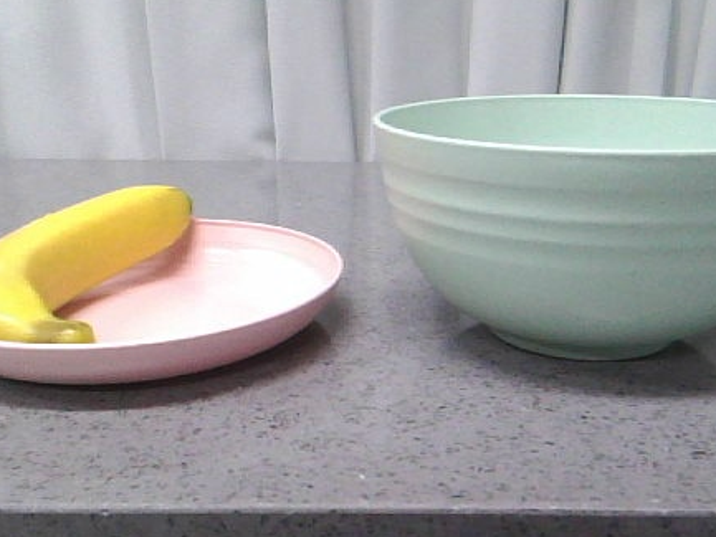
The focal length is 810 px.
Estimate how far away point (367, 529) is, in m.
0.253
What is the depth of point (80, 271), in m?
0.390
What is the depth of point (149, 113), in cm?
82.4
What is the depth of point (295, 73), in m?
0.796
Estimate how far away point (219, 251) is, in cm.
47.1
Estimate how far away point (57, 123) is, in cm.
83.1
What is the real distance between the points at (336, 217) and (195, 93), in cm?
18.4
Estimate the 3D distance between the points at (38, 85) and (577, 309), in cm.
71.3
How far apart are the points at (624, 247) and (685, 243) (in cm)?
2.1
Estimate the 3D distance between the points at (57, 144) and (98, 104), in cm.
5.9
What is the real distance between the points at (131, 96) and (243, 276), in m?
0.464
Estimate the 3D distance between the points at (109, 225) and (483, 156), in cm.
21.2
